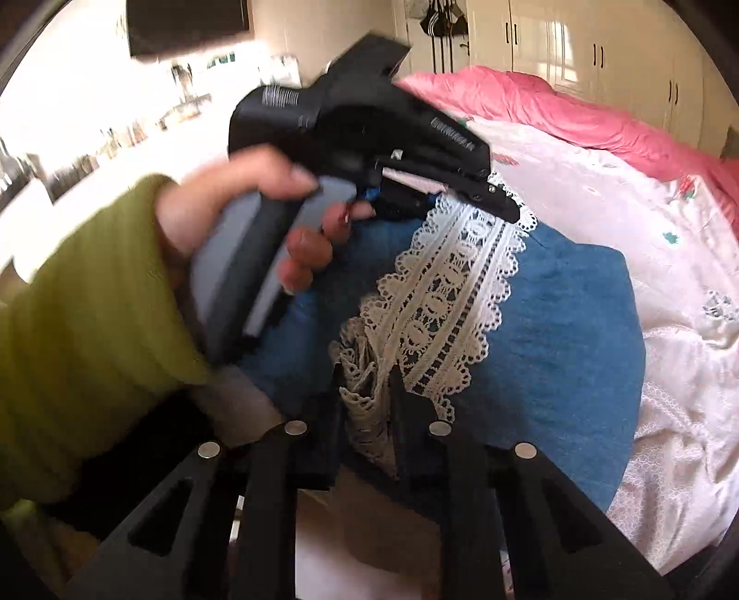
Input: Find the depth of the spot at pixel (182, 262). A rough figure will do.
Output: Maybe 4 in.
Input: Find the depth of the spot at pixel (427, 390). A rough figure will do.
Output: Maybe 5 in.
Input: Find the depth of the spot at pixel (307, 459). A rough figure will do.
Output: Maybe 3 in.
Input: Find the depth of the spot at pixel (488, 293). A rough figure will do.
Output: Maybe 6 in.
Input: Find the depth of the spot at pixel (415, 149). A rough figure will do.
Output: Maybe 5 in.
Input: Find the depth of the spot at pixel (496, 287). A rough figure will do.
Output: Maybe 6 in.
